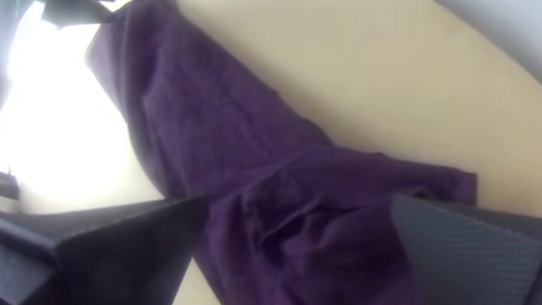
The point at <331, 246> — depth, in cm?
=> 20.4
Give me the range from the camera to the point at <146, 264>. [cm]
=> 7.2
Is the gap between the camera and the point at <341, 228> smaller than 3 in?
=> No
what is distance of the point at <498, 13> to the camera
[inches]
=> 11.6
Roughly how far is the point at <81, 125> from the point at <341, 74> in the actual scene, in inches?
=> 14.5
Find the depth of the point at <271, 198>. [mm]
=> 234
